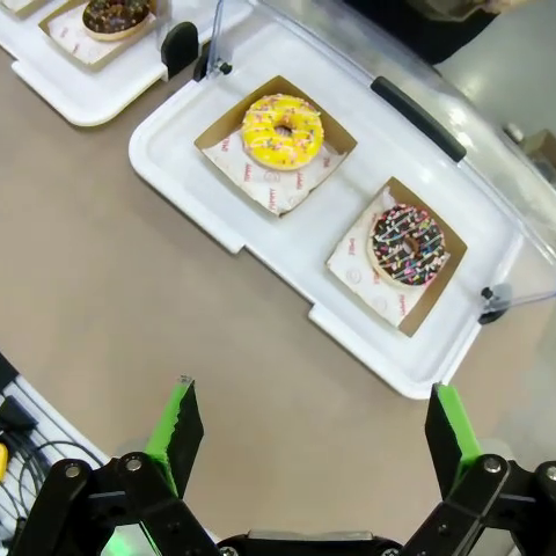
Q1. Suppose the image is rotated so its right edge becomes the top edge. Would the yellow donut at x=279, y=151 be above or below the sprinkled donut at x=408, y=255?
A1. Below

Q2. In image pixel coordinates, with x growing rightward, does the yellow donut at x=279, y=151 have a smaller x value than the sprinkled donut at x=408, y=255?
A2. Yes

